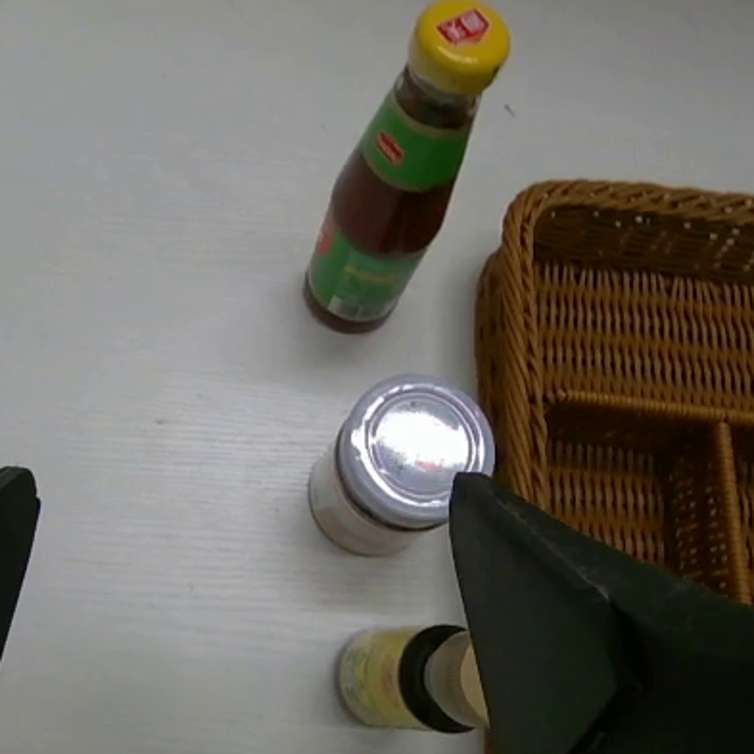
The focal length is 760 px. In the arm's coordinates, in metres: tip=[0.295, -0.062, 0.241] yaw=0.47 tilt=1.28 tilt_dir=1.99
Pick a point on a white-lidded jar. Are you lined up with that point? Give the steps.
White-lidded jar: pixel (415, 432)
Going straight down, the gripper lands at: (189, 619)
Error right in the image ~ 0.083 m
Error up in the image ~ 0.062 m
Image right, in the arm's axes = (cos(yaw), sin(yaw)) = (cos(0.47), sin(0.47)) = (0.892, 0.453)
Image up, in the arm's axes = (-sin(yaw), cos(yaw)) = (-0.453, 0.892)
Move = error right * image right + error up * image up = 0.083 * (0.892, 0.453) + 0.062 * (-0.453, 0.892) = (0.046, 0.093) m
Goal = tip + move = (0.295, -0.062) + (0.046, 0.093) = (0.341, 0.031) m
Length of the move = sqrt(0.046**2 + 0.093**2) = 0.104 m
Lined up (within 0.02 m)? 0.104 >= 0.02, so no
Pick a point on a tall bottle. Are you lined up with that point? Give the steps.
Tall bottle: pixel (392, 188)
Going straight down, the gripper lands at: (189, 619)
Error right in the image ~ 0.070 m
Error up in the image ~ 0.155 m
Image right, in the arm's axes = (cos(yaw), sin(yaw)) = (cos(0.47), sin(0.47)) = (0.892, 0.453)
Image up, in the arm's axes = (-sin(yaw), cos(yaw)) = (-0.453, 0.892)
Move = error right * image right + error up * image up = 0.070 * (0.892, 0.453) + 0.155 * (-0.453, 0.892) = (-0.008, 0.170) m
Goal = tip + move = (0.295, -0.062) + (-0.008, 0.170) = (0.287, 0.108) m
Length of the move = sqrt((-0.008)**2 + 0.170**2) = 0.170 m
Lined up (within 0.02 m)? 0.170 >= 0.02, so no
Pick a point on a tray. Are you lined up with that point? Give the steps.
Tray: pixel (687, 346)
Going straight down, the gripper lands at: (189, 619)
Error right in the image ~ 0.279 m
Error up in the image ~ 0.153 m
Image right, in the arm's axes = (cos(yaw), sin(yaw)) = (cos(0.47), sin(0.47)) = (0.892, 0.453)
Image up, in the arm's axes = (-sin(yaw), cos(yaw)) = (-0.453, 0.892)
Move = error right * image right + error up * image up = 0.279 * (0.892, 0.453) + 0.153 * (-0.453, 0.892) = (0.180, 0.263) m
Goal = tip + move = (0.295, -0.062) + (0.180, 0.263) = (0.475, 0.201) m
Length of the move = sqrt(0.180**2 + 0.263**2) = 0.319 m
Lined up (within 0.02 m)? 0.319 >= 0.02, so no
